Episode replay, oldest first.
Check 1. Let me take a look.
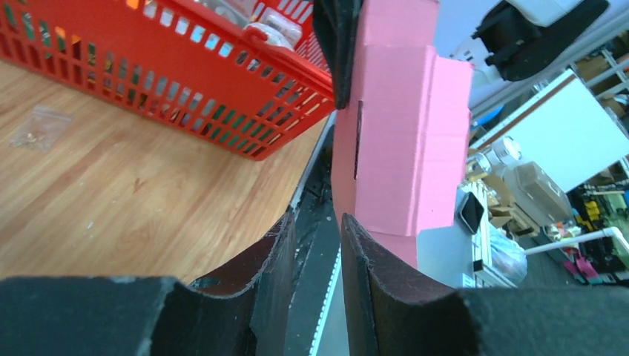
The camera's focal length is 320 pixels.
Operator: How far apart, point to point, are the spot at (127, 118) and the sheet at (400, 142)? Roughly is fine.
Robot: 45 cm
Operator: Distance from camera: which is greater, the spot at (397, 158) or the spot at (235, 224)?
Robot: the spot at (235, 224)
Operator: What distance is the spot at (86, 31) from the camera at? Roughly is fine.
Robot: 34 cm
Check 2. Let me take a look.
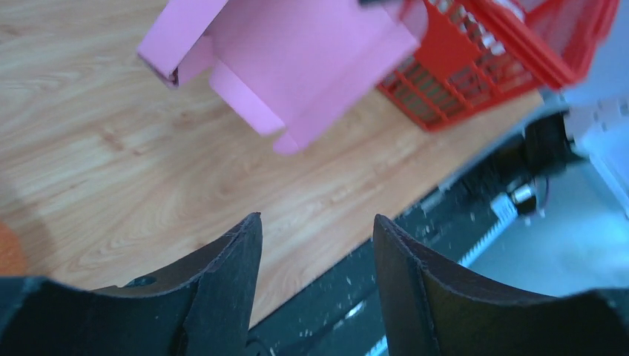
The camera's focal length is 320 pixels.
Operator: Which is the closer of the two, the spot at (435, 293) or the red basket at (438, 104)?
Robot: the spot at (435, 293)
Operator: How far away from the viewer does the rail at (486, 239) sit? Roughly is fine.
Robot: 54 cm
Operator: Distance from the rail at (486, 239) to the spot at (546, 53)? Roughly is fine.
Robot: 32 cm
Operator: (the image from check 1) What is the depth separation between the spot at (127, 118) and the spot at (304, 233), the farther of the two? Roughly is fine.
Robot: 9 cm
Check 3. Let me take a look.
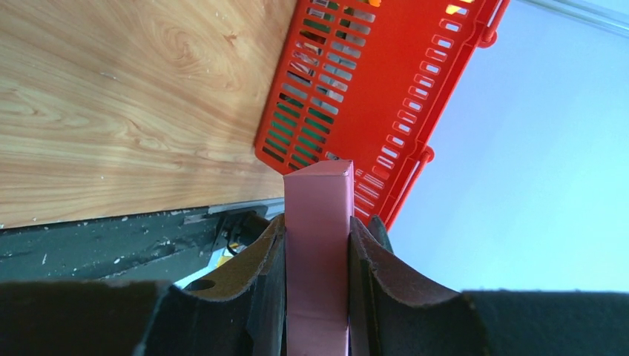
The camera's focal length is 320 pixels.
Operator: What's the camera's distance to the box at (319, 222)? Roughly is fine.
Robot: 12 cm
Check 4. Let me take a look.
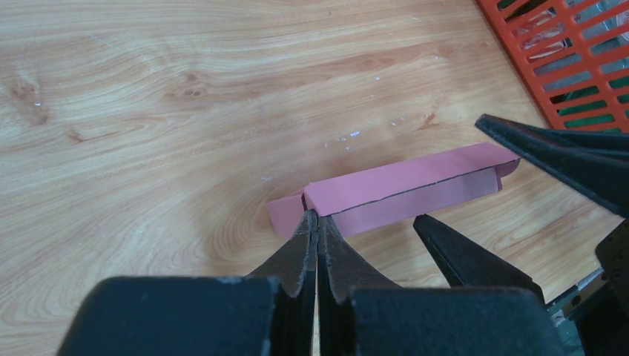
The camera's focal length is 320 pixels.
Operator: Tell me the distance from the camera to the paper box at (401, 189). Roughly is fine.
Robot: 16 cm
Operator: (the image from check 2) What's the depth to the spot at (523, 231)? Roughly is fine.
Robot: 57 cm
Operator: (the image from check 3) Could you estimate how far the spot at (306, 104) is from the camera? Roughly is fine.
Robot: 45 cm
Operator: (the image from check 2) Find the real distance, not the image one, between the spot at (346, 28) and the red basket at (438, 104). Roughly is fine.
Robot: 30 cm
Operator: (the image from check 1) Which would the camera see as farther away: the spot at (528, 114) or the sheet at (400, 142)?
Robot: the spot at (528, 114)
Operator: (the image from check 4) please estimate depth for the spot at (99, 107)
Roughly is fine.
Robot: 20 cm
